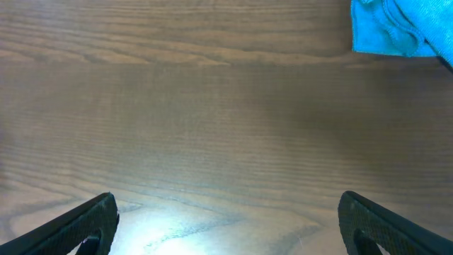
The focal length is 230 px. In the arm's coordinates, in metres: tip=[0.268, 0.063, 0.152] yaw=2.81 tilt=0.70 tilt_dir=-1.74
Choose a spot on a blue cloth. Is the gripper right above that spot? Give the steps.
Blue cloth: at (401, 27)
Where the gripper would land: (244, 197)
Error right in the picture ≈ 0.177 m
Error up in the picture ≈ 0.181 m
Picture right, in the arm's axes = (cos(yaw), sin(yaw)) = (cos(2.81), sin(2.81)) = (-0.946, 0.326)
Picture up, in the arm's axes = (-sin(yaw), cos(yaw)) = (-0.326, -0.946)
Move = error right × picture right + error up × picture up = 0.177 × (-0.946, 0.326) + 0.181 × (-0.326, -0.946) = (-0.226, -0.114) m
New position = tip + move = (0.268, 0.063) + (-0.226, -0.114) = (0.042, -0.051) m
Distance to move = √((-0.226)² + (-0.114)²) = 0.253 m
Lined up (within 0.02 m)? 0.253 ≥ 0.02, so no
